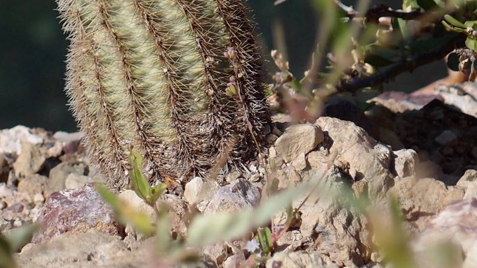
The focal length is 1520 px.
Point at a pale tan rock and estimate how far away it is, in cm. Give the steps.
Location: (335, 231)
Endpoints: (303, 203), (367, 260)
Span in the image = √((367 − 303)² + (260 − 203)²) = 86 px
Actual span ≈ 3.3 cm
Depth = focal length × actual span / span in the image = 1520 × 3.3 / 86 = 58.3 cm
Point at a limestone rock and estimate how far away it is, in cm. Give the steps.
Location: (75, 214)
Endpoints: (38, 219), (111, 210)
Span in the image = √((111 − 38)² + (219 − 210)²) = 74 px
Actual span ≈ 3.1 cm
Depth = focal length × actual span / span in the image = 1520 × 3.1 / 74 = 63.7 cm
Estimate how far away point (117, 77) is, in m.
0.638
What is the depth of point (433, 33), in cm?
71.2
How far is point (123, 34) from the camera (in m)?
0.634
